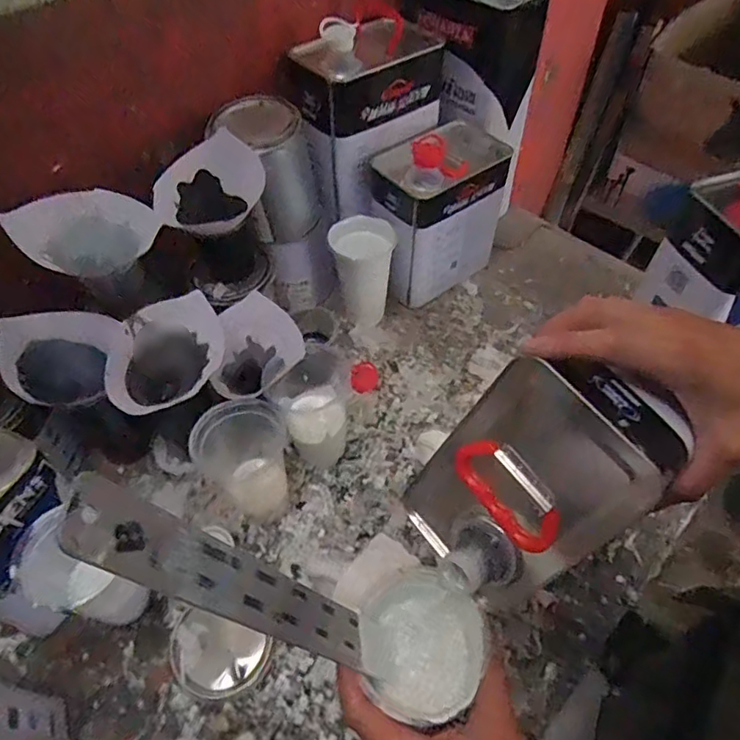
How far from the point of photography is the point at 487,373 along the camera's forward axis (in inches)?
28.64

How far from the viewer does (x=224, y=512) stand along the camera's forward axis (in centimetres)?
60.5

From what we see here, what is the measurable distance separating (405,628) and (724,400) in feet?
0.801

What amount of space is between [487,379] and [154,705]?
503 millimetres

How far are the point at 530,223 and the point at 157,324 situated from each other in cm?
61.3

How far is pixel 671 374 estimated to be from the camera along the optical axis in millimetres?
306

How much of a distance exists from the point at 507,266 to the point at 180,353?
1.683ft

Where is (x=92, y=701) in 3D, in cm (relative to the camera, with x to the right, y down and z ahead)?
(-25.1, 29.9, 50.2)

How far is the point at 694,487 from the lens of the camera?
0.316 m

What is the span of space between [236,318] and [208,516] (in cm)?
22.1

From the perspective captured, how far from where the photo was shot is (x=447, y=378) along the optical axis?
72.2cm

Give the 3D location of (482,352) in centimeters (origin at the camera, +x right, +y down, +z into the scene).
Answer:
(15.2, -2.3, 74.8)

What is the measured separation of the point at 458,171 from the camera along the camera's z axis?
2.266 ft

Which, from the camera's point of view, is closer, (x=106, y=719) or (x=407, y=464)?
(x=106, y=719)

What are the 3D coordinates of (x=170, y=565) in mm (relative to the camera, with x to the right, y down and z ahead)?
(-81, 79, 225)

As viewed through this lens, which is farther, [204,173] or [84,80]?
[204,173]

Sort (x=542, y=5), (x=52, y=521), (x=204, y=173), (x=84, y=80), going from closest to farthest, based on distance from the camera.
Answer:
(x=52, y=521) < (x=84, y=80) < (x=204, y=173) < (x=542, y=5)

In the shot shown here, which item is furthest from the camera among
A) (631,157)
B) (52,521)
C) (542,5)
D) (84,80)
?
(631,157)

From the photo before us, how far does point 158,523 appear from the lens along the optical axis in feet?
0.744

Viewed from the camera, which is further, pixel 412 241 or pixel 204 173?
pixel 412 241

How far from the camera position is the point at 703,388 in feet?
1.000

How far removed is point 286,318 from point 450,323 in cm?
25.1

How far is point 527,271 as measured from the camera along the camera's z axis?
2.781 ft
